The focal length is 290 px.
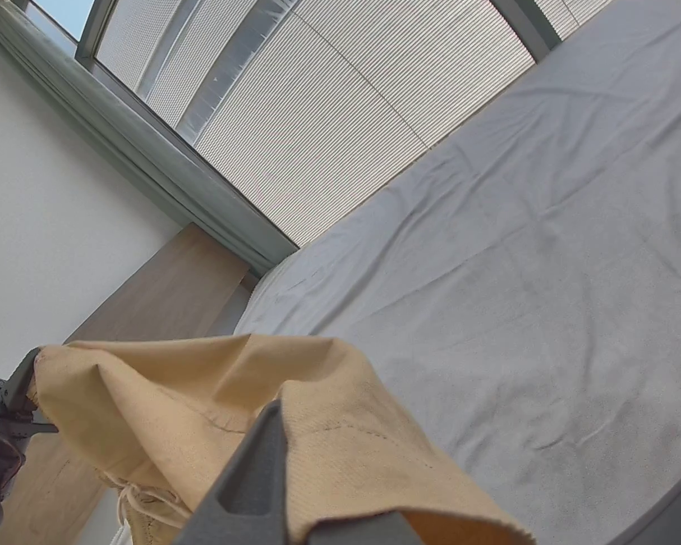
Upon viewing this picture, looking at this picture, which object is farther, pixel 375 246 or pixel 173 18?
pixel 173 18

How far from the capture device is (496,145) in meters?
0.64

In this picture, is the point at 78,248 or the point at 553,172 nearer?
the point at 553,172

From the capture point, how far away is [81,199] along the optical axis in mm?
980

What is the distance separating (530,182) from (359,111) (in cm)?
81.8

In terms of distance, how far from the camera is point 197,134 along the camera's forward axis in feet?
4.00

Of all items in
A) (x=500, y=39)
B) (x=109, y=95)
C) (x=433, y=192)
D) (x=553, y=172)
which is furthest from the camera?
(x=109, y=95)

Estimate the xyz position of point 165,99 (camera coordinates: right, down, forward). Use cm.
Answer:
(-84.6, -85.6, 112.5)

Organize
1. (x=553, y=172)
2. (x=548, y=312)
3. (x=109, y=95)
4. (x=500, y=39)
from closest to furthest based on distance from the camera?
(x=548, y=312) → (x=553, y=172) → (x=500, y=39) → (x=109, y=95)

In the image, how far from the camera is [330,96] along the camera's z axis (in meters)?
1.05

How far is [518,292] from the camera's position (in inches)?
14.04

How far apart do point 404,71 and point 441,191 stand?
0.61 metres

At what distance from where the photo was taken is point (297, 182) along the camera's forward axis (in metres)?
1.29

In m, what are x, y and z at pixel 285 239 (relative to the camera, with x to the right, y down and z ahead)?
(-0.263, -0.157, 1.385)

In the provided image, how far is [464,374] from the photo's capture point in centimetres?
33.7

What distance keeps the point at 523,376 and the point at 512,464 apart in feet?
0.30

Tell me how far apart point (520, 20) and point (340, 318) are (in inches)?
45.19

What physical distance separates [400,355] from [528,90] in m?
0.81

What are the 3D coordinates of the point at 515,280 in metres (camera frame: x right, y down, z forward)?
(0.238, 0.014, 0.371)

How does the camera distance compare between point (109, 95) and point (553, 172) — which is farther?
point (109, 95)

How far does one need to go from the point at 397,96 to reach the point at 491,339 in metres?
1.01

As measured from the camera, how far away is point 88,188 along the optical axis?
1.03 m

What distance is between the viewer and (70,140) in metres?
1.03
